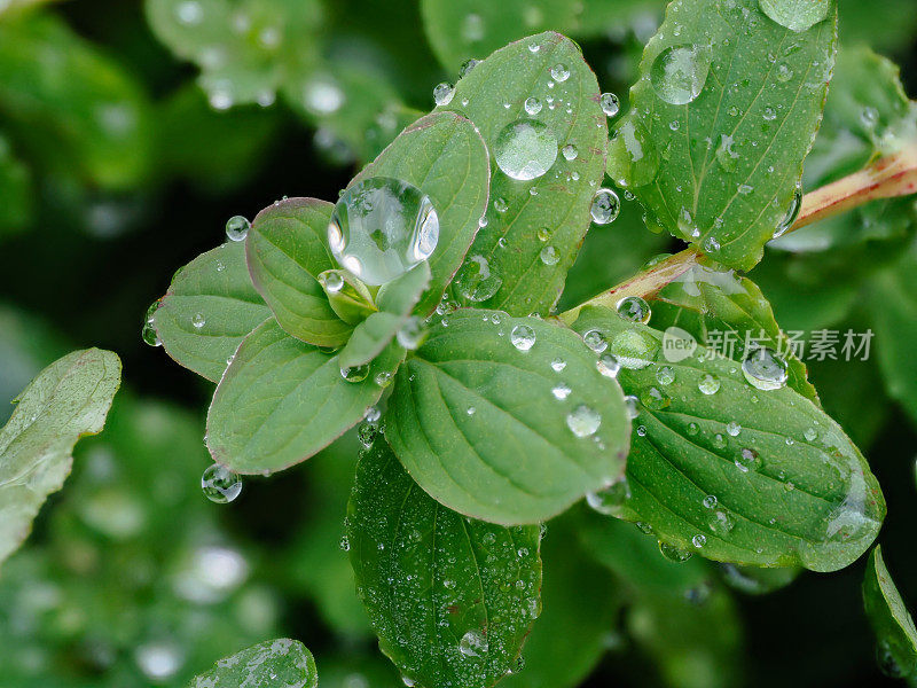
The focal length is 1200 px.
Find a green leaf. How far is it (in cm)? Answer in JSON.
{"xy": [737, 461], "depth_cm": 5.9}
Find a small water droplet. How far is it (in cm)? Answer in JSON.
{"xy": [525, 149], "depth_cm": 6.2}
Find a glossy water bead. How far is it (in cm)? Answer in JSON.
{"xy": [383, 229], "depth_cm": 5.7}
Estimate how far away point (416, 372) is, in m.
0.059
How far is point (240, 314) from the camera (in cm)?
6.3
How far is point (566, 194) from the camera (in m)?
0.062
